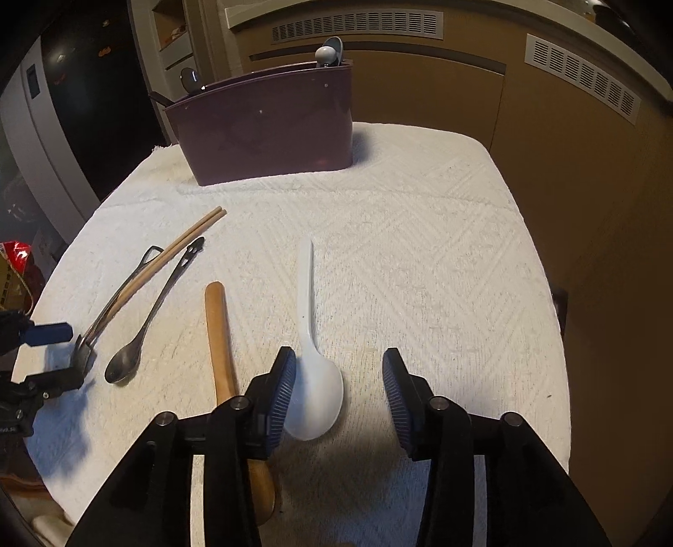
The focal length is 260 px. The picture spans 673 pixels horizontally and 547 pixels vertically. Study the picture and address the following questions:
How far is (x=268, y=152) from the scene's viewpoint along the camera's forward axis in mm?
220

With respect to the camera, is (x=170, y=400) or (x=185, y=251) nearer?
(x=170, y=400)

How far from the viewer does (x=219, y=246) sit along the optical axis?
0.189 m

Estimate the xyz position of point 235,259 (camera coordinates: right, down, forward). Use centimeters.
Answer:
(-7.4, -1.9, 17.9)

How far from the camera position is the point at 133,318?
15.5 centimetres

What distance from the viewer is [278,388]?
0.298 ft

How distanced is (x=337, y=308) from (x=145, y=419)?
14.2 cm

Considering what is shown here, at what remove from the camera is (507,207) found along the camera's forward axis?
193 mm

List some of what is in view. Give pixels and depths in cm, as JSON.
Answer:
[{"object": "wooden spoon", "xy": [219, 337], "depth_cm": 13.6}, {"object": "white plastic spoon", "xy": [311, 370], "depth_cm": 12.5}, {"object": "purple utensil holder", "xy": [269, 126], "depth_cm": 19.8}, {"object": "towel-covered table", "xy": [442, 253], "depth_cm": 16.7}]

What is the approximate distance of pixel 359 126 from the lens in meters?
0.301

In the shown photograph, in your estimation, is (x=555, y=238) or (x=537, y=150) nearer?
(x=537, y=150)

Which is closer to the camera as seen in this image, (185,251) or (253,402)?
(253,402)

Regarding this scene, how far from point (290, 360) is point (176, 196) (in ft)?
0.830

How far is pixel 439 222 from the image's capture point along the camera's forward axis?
0.184 m

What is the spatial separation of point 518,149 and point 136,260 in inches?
29.21

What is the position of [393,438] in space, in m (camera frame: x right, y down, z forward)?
(0.027, 0.072, 0.105)

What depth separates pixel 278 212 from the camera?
0.205 meters
